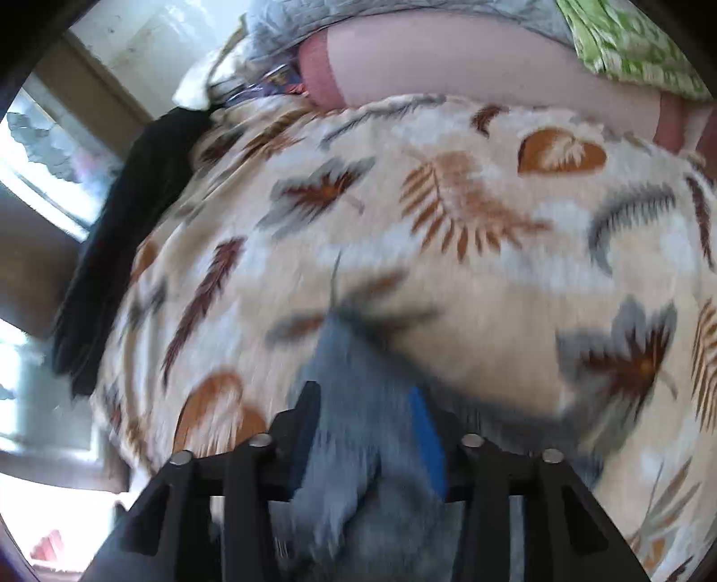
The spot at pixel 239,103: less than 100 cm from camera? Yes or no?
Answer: yes
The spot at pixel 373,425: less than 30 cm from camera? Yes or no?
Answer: yes
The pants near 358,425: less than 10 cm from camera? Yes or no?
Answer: no
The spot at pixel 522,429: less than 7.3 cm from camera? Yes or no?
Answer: no
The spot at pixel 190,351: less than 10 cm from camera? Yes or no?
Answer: no
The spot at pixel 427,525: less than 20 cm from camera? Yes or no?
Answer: yes
